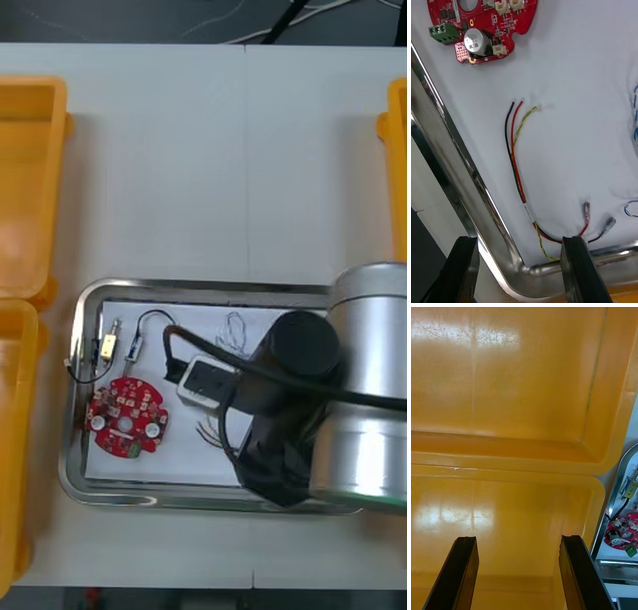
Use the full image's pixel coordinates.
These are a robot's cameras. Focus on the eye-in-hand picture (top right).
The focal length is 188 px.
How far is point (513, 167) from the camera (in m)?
0.177
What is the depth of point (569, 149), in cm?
16.5
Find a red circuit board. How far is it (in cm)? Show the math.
Position in the image: (505, 23)
Edges: (429, 32), (526, 32)
Apparent size = 526 − 429 = 97 px
Real size ≈ 7.3 cm
Distance from the camera = focal length × real size / apparent size = 188 × 7.3 / 97 = 14.1 cm
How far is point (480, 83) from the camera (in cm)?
15.8
